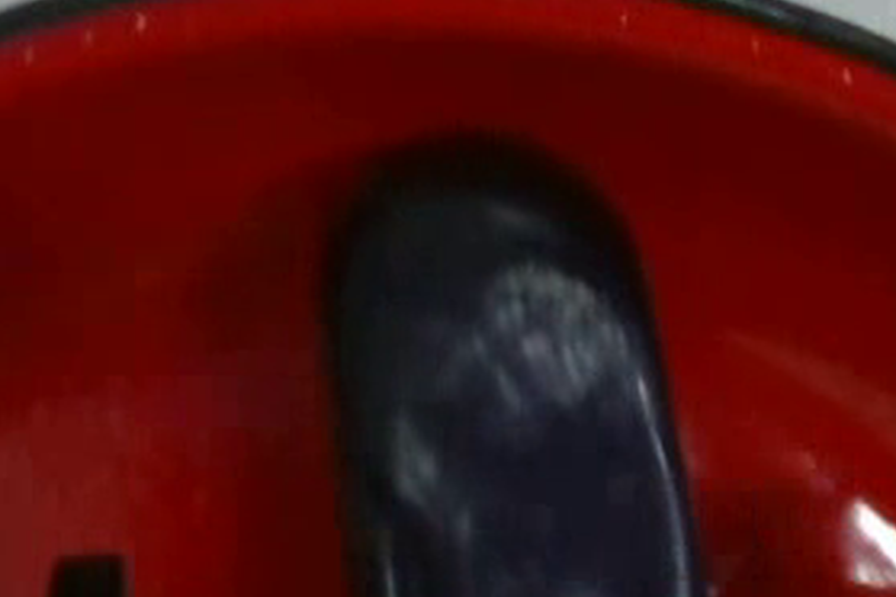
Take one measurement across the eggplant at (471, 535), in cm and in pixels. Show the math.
Actual size ≈ 3.4 cm
Opposite edges: (345, 552), (689, 506)
Apparent size = √((689 − 345)² + (552 − 506)²) = 347 px
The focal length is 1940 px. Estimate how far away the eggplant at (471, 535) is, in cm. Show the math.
Distance from the camera = focal length × actual size / apparent size = 1940 × 3.4 / 347 = 19.0 cm
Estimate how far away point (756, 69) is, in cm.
19.3
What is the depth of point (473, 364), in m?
0.190
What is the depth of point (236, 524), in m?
0.231
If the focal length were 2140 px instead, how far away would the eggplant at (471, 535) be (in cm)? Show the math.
Distance from the camera = focal length × actual size / apparent size = 2140 × 3.4 / 347 = 21.0 cm
